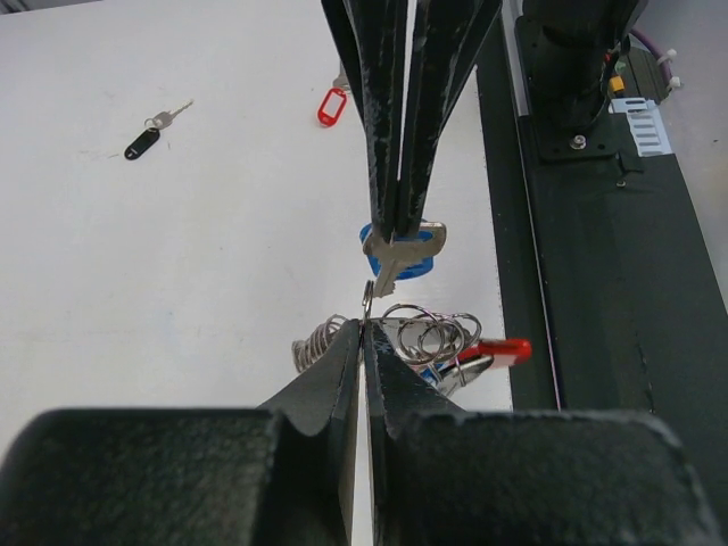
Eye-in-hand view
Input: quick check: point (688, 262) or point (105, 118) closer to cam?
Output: point (688, 262)
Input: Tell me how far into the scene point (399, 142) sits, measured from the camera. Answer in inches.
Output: 3.9
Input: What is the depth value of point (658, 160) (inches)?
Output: 15.6
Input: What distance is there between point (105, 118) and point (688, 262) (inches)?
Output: 24.9
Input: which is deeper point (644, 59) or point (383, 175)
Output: point (644, 59)
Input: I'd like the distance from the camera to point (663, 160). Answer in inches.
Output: 15.6
